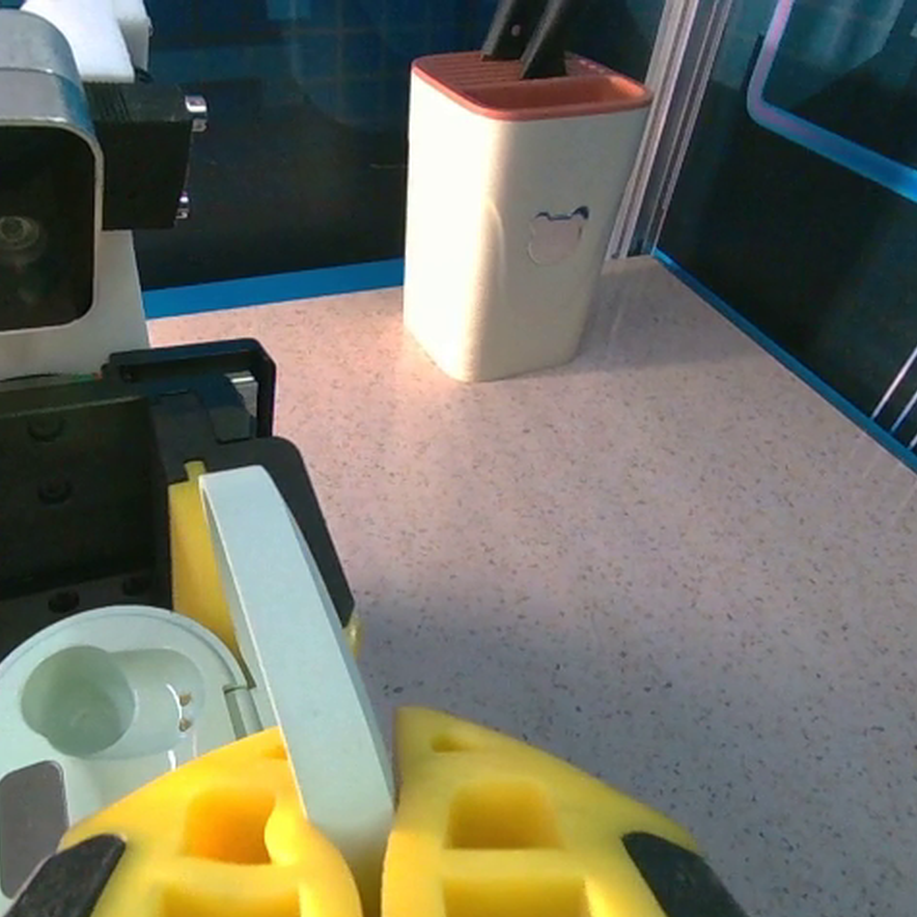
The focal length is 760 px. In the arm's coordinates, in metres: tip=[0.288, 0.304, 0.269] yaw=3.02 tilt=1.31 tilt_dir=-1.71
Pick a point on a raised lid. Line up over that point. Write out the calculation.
Raised lid: at (300, 659)
Spot straight below the gripper: (371, 751)
Error right in the picture ≈ -0.008 m
Error up in the picture ≈ -0.005 m (measured parallel to the ground, though from here the point appears above the landing spot)
Picture right, in the arm's axes = (cos(yaw), sin(yaw)) = (cos(3.02), sin(3.02)) = (-0.993, 0.121)
Picture up, in the arm's axes = (-sin(yaw), cos(yaw)) = (-0.121, -0.993)
Move = error right * picture right + error up * picture up = -0.008 * (-0.993, 0.121) + (-0.005) * (-0.121, -0.993) = (0.009, 0.004) m
Goal = tip + move = (0.288, 0.304) + (0.009, 0.004) = (0.297, 0.308) m
Distance to move = sqrt(0.009^2 + 0.004^2) = 0.010 m
Already lined up (within 0.02 m)? 0.010 < 0.02, so yes
